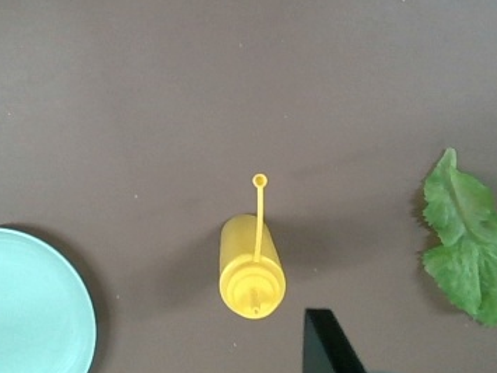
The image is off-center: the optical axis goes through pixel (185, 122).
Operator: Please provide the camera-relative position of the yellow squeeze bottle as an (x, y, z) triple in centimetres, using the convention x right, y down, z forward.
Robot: (4.8, 10.8, 38.4)
